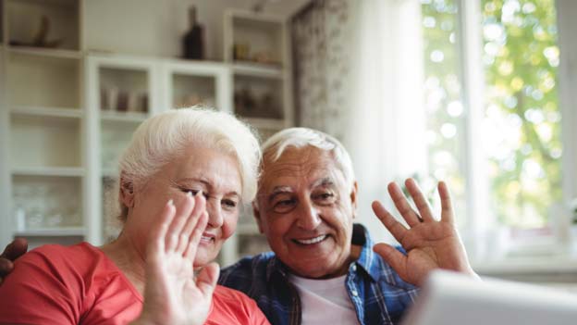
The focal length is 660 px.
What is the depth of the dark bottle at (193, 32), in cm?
454.3
